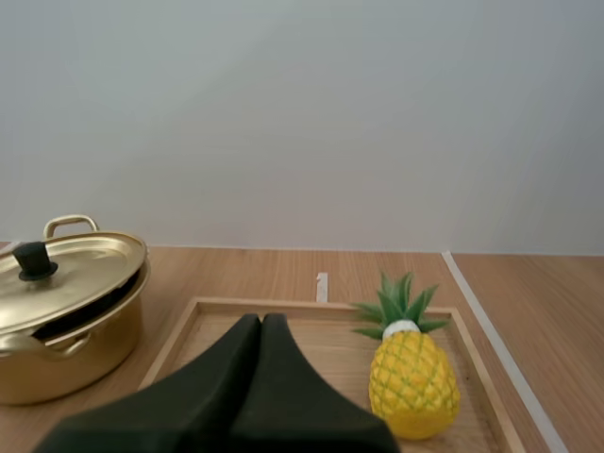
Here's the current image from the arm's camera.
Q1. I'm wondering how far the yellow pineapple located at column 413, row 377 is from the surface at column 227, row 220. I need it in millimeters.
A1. roughly 336 mm

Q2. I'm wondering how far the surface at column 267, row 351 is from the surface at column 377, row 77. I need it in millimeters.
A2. roughly 389 mm

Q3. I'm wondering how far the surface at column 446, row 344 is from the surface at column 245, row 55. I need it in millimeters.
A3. roughly 369 mm

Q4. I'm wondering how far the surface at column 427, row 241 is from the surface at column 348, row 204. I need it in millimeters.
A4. roughly 119 mm

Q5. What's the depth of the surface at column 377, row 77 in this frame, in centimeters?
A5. roughly 41 cm

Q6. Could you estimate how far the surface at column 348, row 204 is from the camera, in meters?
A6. roughly 0.48 m

